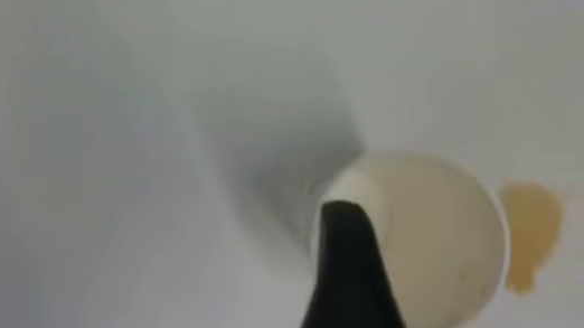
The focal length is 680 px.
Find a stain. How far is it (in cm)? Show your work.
Position in the image: (533, 207)
Edges: (530, 183), (536, 272)
Span in pixels = √((536 − 530)² + (272 − 183)²) = 89 px
Actual span ≈ 5.6 cm
Distance = focal length × actual span / span in pixels = 680 × 5.6 / 89 = 42.8 cm
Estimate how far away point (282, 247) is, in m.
0.415
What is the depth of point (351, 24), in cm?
44.1
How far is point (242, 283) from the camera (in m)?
0.409
